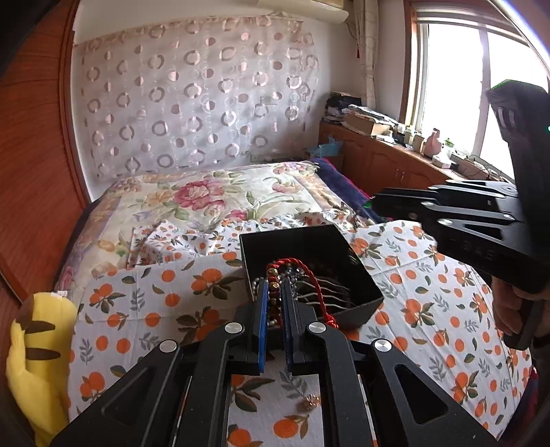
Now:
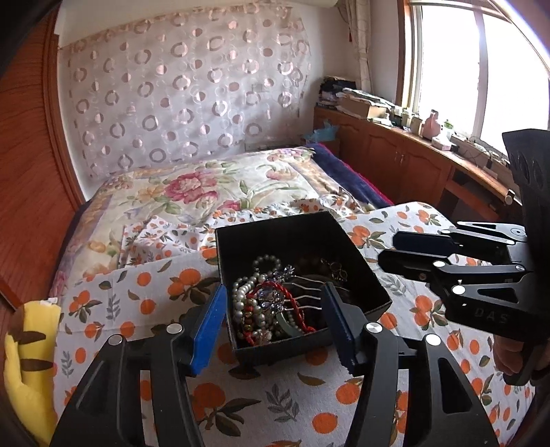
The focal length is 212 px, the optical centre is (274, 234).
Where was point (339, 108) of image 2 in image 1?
[343, 124]
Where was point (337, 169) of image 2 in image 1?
[339, 184]
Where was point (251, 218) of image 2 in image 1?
[257, 228]
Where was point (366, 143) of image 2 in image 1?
[369, 160]
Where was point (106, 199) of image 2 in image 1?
[115, 200]
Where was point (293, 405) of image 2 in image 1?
[302, 383]
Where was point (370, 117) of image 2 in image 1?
[373, 134]
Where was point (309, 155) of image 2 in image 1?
[313, 170]
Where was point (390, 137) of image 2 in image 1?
[392, 154]
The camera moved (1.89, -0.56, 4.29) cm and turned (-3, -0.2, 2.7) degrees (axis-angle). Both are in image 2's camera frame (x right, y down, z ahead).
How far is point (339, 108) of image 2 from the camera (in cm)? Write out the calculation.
In image 1: (343, 124)
Lens distortion: too large to triangulate
Depth ≈ 164.0 cm
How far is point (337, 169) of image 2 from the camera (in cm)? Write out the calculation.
In image 1: (339, 184)
Lens distortion: small
With the camera's turn undone = (339, 184) rotated by (3, 0.2, -2.7) degrees = (338, 169)
Shift in x = 338 - 337 = 1 px, too small to triangulate
Depth ≈ 111.0 cm
